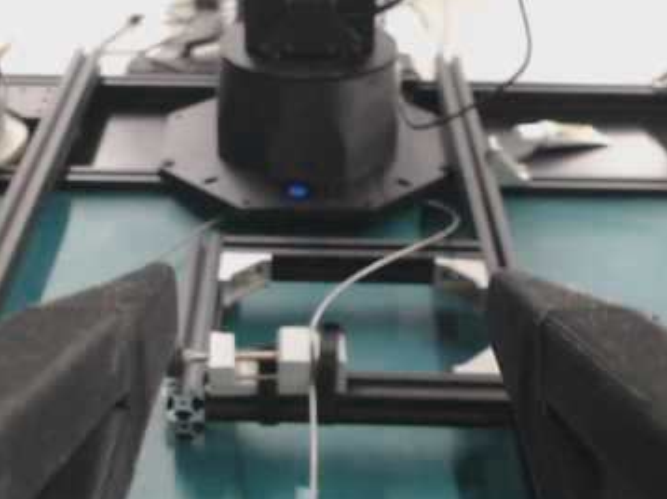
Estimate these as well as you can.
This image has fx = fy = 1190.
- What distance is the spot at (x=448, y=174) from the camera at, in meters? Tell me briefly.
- In this image, the depth of the spot at (x=448, y=174) is roughly 0.813 m.
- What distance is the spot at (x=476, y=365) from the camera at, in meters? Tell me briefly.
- In this image, the depth of the spot at (x=476, y=365) is roughly 0.612 m.
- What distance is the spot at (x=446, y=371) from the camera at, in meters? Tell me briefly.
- In this image, the depth of the spot at (x=446, y=371) is roughly 0.647 m.
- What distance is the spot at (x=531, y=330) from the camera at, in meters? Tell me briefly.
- In this image, the depth of the spot at (x=531, y=330) is roughly 0.142 m.
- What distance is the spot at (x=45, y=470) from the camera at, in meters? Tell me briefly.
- In this image, the depth of the spot at (x=45, y=470) is roughly 0.126 m.
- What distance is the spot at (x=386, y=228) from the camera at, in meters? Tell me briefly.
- In this image, the depth of the spot at (x=386, y=228) is roughly 0.776 m.
